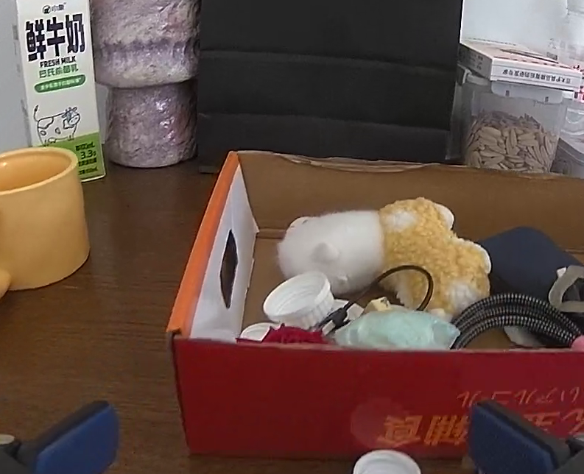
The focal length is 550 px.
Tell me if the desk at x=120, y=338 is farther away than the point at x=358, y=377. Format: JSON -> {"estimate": true}
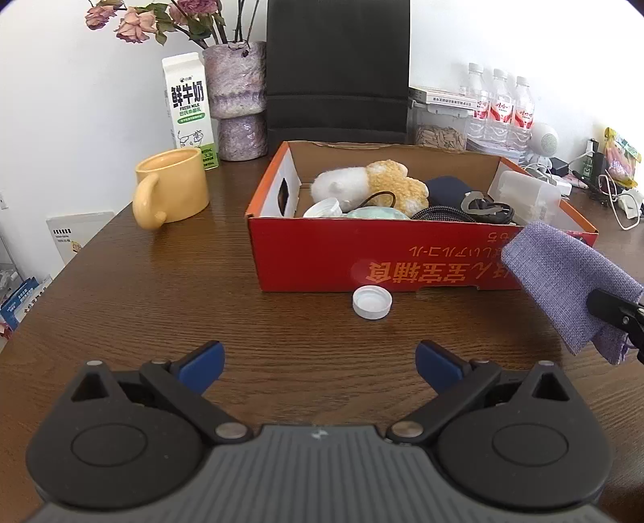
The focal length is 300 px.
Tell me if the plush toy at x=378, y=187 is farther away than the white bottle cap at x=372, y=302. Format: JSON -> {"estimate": true}
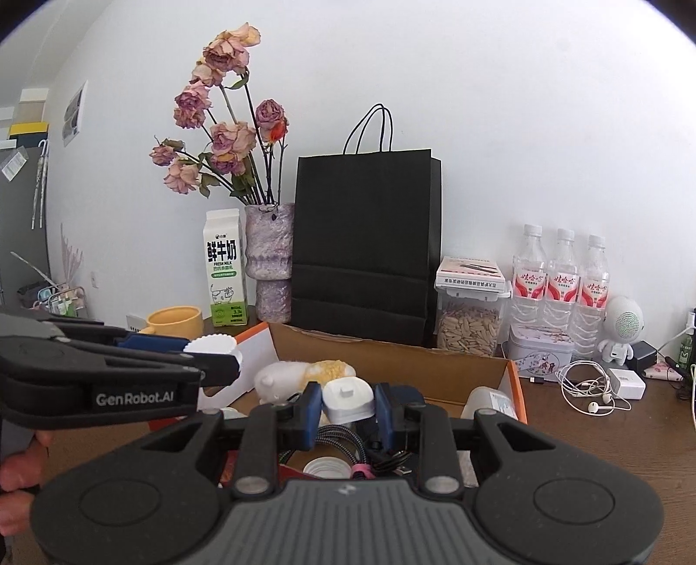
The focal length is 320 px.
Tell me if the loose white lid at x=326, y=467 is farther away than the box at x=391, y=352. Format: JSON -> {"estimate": false}
